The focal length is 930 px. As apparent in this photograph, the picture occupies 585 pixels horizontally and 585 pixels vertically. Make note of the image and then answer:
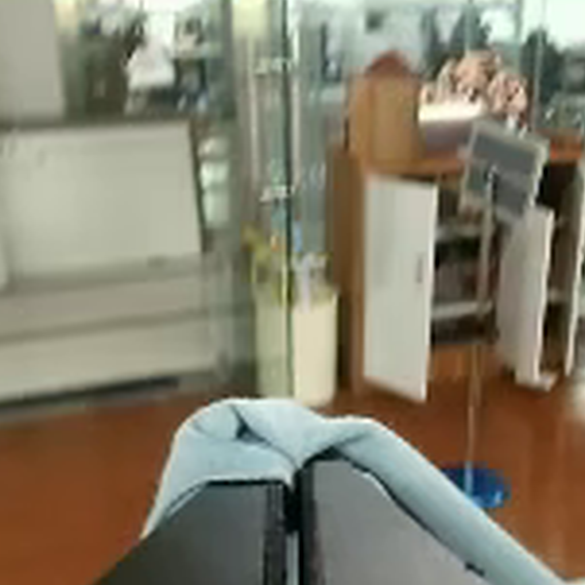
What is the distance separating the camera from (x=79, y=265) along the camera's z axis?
3226 mm

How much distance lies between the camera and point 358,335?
123.48 inches

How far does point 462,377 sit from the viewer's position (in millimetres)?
3193

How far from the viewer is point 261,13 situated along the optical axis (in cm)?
297.8

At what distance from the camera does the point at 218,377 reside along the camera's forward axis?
135.78 inches
